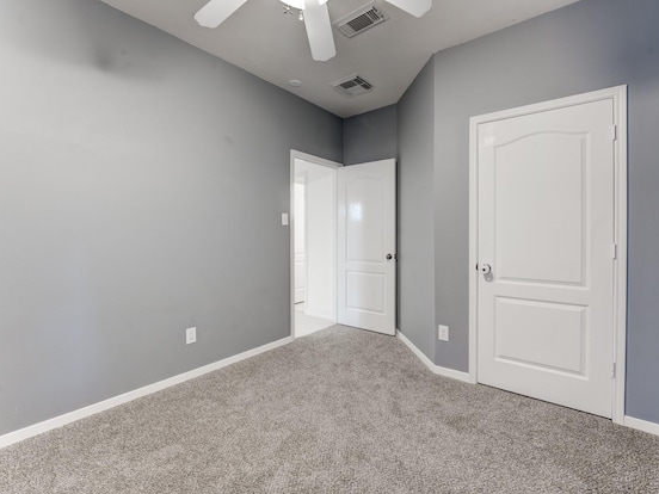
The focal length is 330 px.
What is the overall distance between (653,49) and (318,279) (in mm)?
3807

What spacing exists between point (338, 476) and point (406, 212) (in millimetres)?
2462

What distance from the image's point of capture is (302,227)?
20.0ft

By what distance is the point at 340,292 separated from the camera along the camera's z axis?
4.15m

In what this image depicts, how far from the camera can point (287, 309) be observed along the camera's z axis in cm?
345

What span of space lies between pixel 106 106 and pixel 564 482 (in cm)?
329

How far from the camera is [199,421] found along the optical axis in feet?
6.68

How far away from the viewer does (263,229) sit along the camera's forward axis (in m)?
3.18

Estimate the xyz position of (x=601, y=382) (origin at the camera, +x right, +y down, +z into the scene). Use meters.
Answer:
(1.70, 0.84, 1.98)

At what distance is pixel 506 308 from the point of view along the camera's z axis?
7.63 ft

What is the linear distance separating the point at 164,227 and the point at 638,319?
3.15 metres

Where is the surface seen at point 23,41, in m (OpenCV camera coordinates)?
(-1.69, -1.14, 1.85)

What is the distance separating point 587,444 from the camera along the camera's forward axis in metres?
1.73

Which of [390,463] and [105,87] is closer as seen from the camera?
[390,463]

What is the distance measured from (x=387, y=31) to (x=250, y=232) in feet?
6.47

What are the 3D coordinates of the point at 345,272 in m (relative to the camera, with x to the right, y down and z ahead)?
(0.21, 0.32, 4.08)

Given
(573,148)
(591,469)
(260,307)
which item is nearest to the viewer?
(591,469)

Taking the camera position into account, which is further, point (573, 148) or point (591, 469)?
point (573, 148)

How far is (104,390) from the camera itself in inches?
85.8

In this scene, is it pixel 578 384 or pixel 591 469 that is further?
pixel 578 384

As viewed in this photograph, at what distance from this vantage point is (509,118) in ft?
7.40

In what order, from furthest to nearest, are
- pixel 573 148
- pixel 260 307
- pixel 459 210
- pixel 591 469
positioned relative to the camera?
pixel 260 307
pixel 459 210
pixel 573 148
pixel 591 469

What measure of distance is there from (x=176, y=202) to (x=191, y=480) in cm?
182
